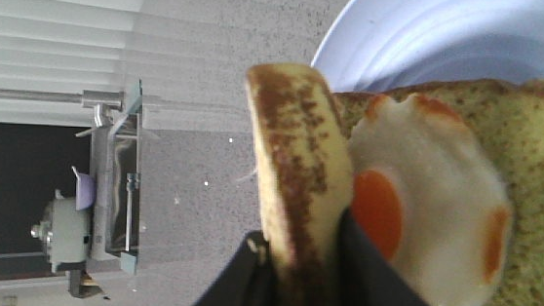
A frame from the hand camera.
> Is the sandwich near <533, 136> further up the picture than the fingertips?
Yes.
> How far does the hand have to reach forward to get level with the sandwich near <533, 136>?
3.3 centimetres.
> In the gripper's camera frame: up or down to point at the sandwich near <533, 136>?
Up.
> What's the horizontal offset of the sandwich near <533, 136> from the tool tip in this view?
Right: 6.6 centimetres.
